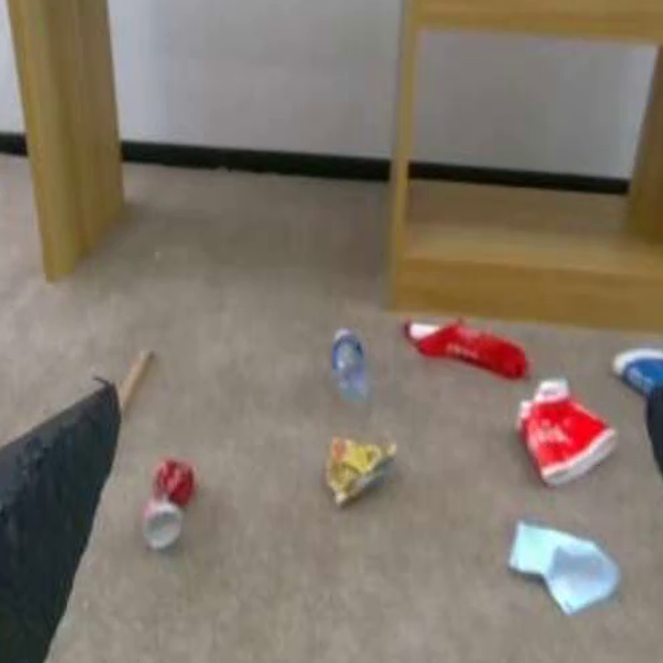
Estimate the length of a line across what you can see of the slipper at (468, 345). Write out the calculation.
True size ≈ 22.0 cm
Edges: (404, 328), (528, 362)
Size in pixels = sqrt((528 - 404)^2 + (362 - 328)^2) = 129 px
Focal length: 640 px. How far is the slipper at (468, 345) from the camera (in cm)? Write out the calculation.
Depth = focal length * true size / size in pixels = 640 * 22.0 / 129 = 109.1 cm
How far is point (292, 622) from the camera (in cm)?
71.5
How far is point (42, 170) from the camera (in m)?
1.194
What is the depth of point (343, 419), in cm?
98.7
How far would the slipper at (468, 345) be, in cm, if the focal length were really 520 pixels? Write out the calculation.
Depth = focal length * true size / size in pixels = 520 * 22.0 / 129 = 88.7 cm
